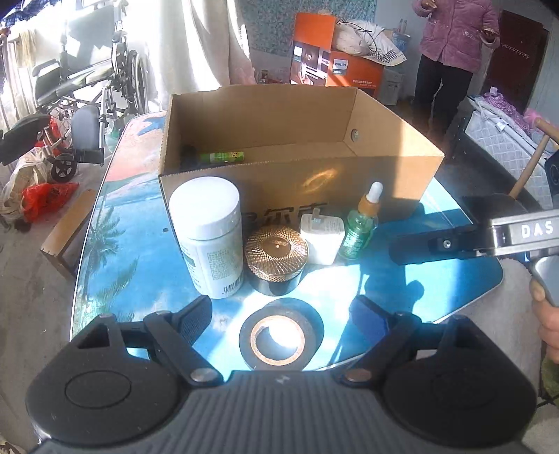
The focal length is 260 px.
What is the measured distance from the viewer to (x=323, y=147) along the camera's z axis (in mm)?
448

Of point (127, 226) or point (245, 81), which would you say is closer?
point (127, 226)

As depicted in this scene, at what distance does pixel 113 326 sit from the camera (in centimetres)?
7.7

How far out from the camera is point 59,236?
0.617 metres

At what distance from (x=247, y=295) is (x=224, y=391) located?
201mm

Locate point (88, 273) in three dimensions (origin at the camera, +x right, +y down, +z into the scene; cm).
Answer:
(-22.5, 4.2, 24.2)

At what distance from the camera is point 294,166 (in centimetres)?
21.6

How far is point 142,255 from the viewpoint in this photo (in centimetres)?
26.8

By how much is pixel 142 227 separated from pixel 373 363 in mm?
308

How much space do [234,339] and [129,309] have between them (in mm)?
113

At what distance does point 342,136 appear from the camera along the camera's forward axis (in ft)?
1.501

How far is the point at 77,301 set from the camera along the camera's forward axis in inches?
8.59

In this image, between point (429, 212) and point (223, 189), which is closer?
point (223, 189)

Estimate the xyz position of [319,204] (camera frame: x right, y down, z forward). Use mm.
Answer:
(39, -34, 264)

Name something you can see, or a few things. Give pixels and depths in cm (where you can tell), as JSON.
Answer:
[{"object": "wheelchair", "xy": [83, 104]}, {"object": "orange carton", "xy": [335, 73], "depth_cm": 123.5}, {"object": "table", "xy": [139, 251], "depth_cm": 27.1}, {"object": "person", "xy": [454, 52]}, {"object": "black tape roll", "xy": [281, 335], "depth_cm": 22.2}, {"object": "green dropper bottle", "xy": [361, 223], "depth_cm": 25.3}]

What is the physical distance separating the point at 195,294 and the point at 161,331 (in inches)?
6.76

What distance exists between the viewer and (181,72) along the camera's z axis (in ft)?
3.469

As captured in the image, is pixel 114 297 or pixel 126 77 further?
pixel 126 77
